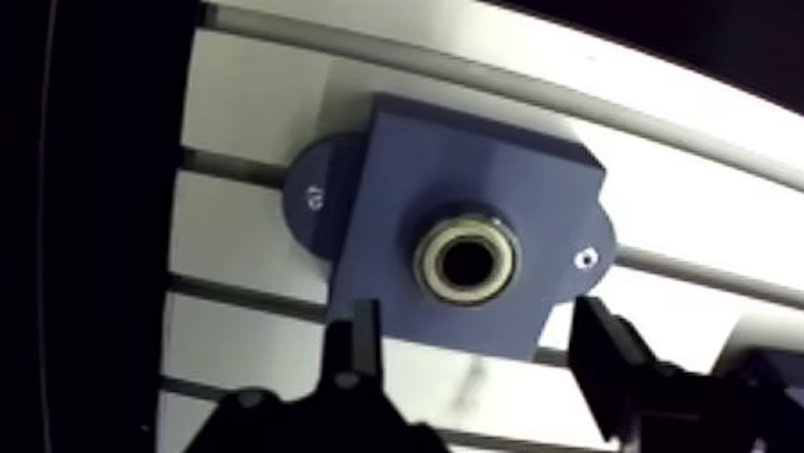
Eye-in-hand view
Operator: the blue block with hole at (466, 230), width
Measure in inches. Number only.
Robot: 3.1
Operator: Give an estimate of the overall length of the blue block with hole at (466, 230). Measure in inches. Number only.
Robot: 4.6
